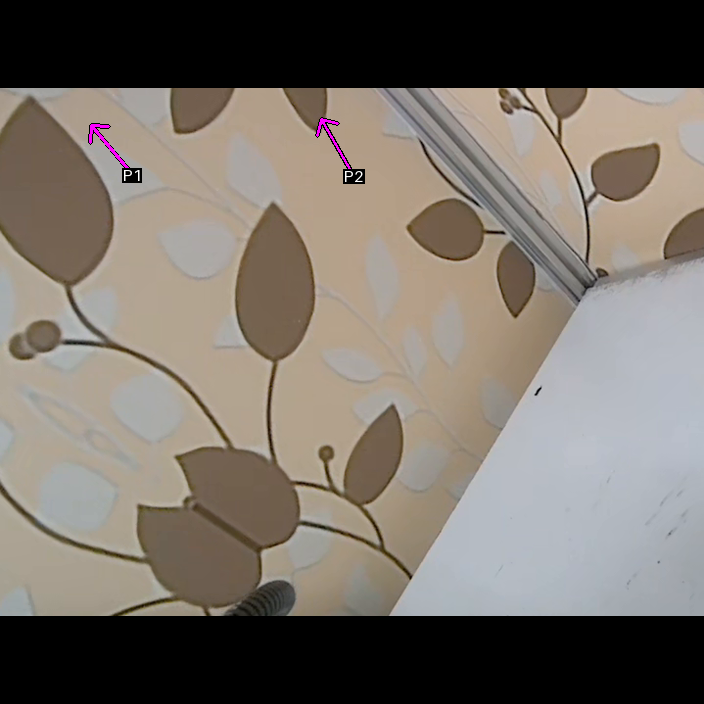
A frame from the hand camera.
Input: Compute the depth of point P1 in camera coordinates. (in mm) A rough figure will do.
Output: Approx. 706 mm.
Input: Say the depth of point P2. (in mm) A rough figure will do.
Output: Approx. 769 mm.
